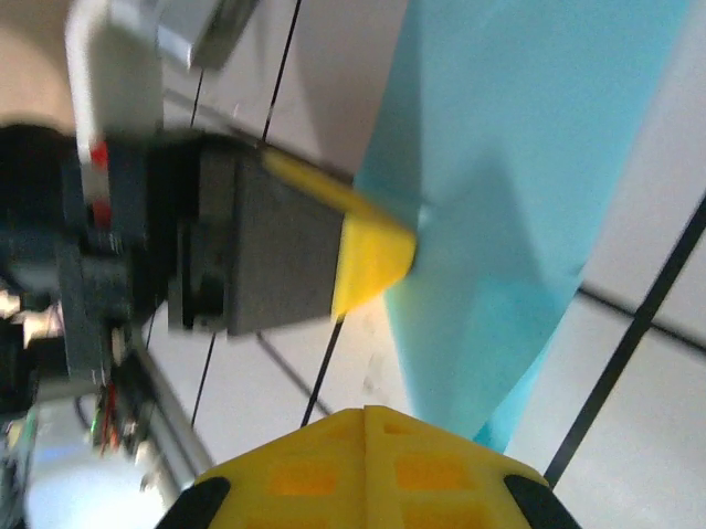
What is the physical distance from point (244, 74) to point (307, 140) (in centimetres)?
8.1

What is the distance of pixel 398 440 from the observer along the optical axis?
0.243 ft

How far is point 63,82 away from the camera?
559 mm

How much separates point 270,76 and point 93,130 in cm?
14.5

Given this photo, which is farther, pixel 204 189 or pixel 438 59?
pixel 438 59

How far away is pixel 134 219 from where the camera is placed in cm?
10.5

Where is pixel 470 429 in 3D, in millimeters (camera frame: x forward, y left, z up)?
(145, -39, -55)

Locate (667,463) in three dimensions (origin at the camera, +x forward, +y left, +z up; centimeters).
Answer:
(10.6, -7.7, -4.9)

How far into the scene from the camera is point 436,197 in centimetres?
15.7

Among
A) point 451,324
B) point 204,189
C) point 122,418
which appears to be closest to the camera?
point 204,189

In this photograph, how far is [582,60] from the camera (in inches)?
4.83

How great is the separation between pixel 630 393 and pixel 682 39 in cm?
8.9

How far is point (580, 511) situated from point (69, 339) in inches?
5.75

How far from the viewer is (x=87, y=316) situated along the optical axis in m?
0.11

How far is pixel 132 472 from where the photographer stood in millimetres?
386

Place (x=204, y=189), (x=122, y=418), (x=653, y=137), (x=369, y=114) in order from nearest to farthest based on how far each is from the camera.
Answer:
1. (x=653, y=137)
2. (x=204, y=189)
3. (x=369, y=114)
4. (x=122, y=418)

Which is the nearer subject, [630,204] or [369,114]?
[630,204]

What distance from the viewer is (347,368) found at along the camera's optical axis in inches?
7.43

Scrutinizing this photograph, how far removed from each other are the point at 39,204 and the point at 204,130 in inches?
2.14

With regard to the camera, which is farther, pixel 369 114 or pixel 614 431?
pixel 369 114

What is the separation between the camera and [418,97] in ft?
0.54

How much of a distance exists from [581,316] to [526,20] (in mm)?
92

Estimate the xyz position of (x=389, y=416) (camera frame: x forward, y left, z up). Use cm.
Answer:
(8.3, -0.7, -2.9)
